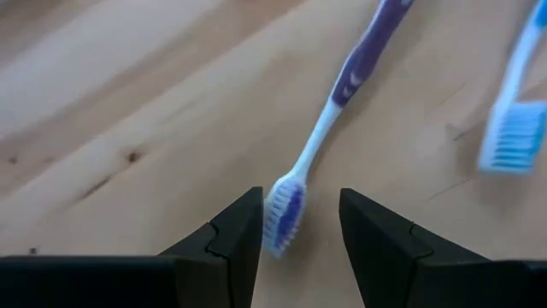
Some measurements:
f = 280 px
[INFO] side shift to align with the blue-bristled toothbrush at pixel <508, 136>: Right 8.3 centimetres.
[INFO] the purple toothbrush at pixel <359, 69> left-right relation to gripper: Right.
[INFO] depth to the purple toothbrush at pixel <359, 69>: 12.5 centimetres.
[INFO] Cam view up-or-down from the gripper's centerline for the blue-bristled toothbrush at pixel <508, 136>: Up.
